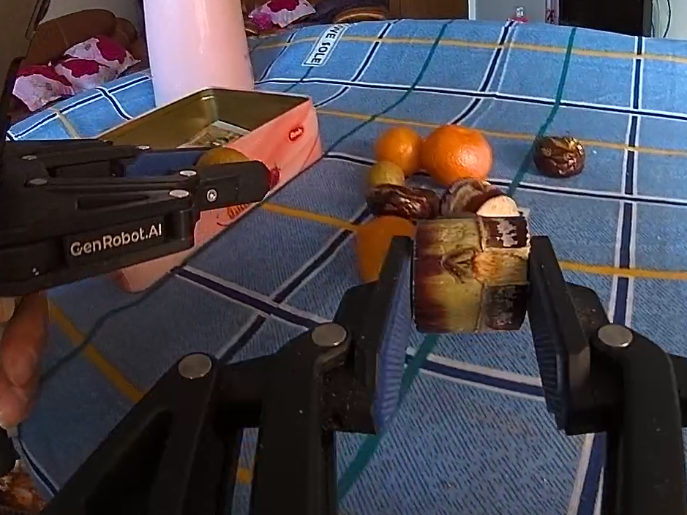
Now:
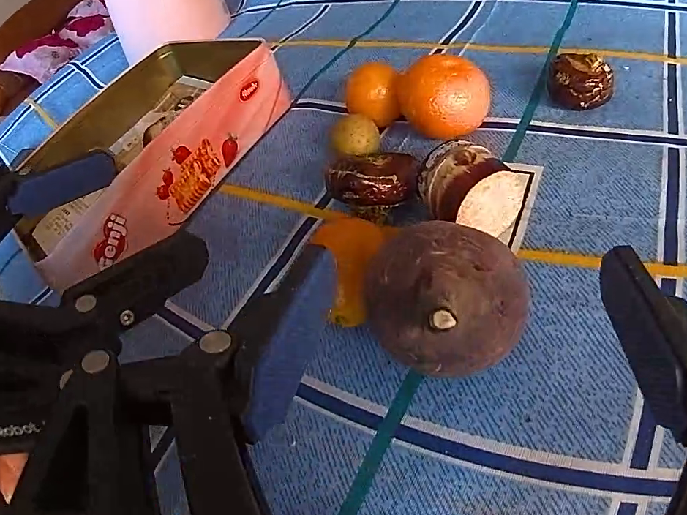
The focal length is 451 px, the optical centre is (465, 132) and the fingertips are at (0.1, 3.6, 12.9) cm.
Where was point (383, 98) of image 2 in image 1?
[409, 153]
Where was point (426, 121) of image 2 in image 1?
[445, 169]
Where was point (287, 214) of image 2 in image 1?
[326, 227]
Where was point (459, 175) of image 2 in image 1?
[475, 196]
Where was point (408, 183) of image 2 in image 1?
[432, 206]
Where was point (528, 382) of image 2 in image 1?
[522, 335]
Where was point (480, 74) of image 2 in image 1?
[486, 143]
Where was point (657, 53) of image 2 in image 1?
[620, 143]
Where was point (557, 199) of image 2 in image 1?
[540, 229]
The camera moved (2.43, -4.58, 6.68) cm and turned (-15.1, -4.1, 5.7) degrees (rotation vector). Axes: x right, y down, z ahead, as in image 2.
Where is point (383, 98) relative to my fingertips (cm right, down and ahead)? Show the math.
Same point in image 1: (409, 153)
Lens distortion: small
With the camera's turn undone = (409, 153) rotated by (15.1, 4.1, -5.7) degrees = (437, 37)
Disparity in y = 37 − 98 = -61 px
Pixels from centre = 37 − 132 = -95 px
Depth = (focal length × move down − pixels from centre × move ahead) ÷ disparity = (451 × (-4.58) − (-95) × 6.68) ÷ (-61) = (-2065.58 − (-634.6)) ÷ (-61) = -1430.98 ÷ (-61) = 23.5 cm
Right of the camera = (x − centre x) × depth ÷ focal length = (383 − 465) × 23.5 ÷ 451 = -4.3 cm
Down from the camera = (y − centre y) × depth ÷ focal length = (98 − 132) × 23.5 ÷ 451 = -1.8 cm
Offset = (right, down, depth) − fingertips = (-4.3, -1.8, 23.5) − (0.1, 3.6, 12.9) = (-4.4, -5.4, 10.6) cm
Between the fingers? no
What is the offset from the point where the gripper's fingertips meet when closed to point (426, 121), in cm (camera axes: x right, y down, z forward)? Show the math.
Same point in image 1: (445, 169)
Lens distortion: small
With the camera's turn undone = (445, 169) rotated by (15.1, 4.1, -5.7) degrees = (475, 50)
Disparity in y = 50 − 121 = -71 px
Pixels from centre = 50 − 132 = -82 px
Depth = (focal length × move down − pixels from centre × move ahead) ÷ disparity = (451 × (-4.58) − (-82) × 6.68) ÷ (-71) = (-2065.58 − (-547.76)) ÷ (-71) = -1517.82 ÷ (-71) = 21.4 cm
Right of the camera = (x − centre x) × depth ÷ focal length = (426 − 465) × 21.4 ÷ 451 = -1.9 cm
Down from the camera = (y − centre y) × depth ÷ focal length = (121 − 132) × 21.4 ÷ 451 = -0.5 cm
Offset = (right, down, depth) − fingertips = (-1.9, -0.5, 21.4) − (0.1, 3.6, 12.9) = (-2.0, -4.1, 8.5) cm
Between the fingers? no
